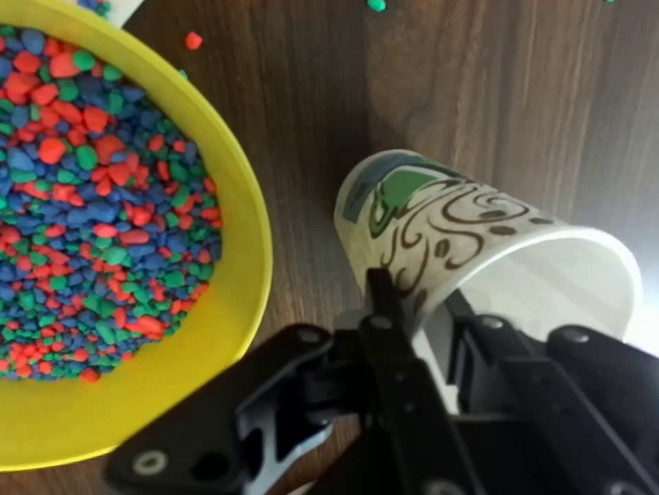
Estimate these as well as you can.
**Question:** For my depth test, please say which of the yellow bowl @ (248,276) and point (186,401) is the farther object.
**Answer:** the yellow bowl @ (248,276)

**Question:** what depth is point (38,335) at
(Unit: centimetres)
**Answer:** 20.2 cm

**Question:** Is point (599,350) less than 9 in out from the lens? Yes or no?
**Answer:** yes

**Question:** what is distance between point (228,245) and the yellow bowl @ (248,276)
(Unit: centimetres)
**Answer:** 1.7 cm

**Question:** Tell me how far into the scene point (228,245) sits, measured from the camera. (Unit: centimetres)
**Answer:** 19.9 cm

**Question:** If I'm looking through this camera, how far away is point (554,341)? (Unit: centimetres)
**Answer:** 12.1 cm

